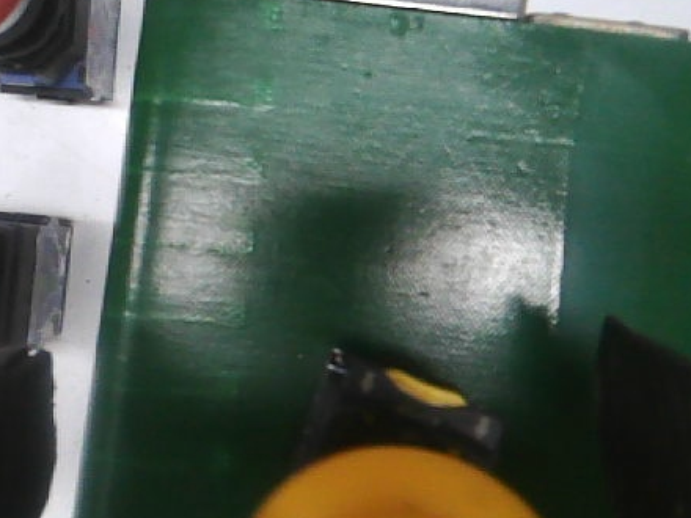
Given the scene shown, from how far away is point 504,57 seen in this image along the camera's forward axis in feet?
0.505

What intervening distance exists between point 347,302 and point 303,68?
0.159 ft

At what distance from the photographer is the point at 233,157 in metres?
0.156

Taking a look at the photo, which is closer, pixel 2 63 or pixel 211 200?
pixel 211 200

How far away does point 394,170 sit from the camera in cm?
15.6

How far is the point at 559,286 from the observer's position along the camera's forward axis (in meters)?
0.156

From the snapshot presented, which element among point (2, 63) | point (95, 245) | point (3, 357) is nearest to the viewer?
point (3, 357)

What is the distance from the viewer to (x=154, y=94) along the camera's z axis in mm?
157

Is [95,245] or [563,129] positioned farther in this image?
[95,245]

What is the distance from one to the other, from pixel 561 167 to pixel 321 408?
0.067 meters

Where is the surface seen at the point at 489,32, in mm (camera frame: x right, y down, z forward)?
(29, -46, 154)

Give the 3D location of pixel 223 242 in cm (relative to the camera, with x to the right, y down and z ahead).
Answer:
(-2.5, -0.3, 15.7)

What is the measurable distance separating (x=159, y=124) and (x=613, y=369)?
10.0cm

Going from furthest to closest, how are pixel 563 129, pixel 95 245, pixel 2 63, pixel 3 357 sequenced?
1. pixel 95 245
2. pixel 2 63
3. pixel 563 129
4. pixel 3 357

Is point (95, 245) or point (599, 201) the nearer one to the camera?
point (599, 201)

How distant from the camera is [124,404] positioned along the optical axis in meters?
0.158

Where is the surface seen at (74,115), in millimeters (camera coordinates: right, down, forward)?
(-81, -43, 227)

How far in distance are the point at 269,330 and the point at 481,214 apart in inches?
1.93

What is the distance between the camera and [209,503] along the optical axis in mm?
158

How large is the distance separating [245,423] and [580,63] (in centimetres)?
9.9

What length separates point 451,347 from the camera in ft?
0.514

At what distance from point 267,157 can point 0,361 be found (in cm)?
7.8

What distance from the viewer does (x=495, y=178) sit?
15.5cm
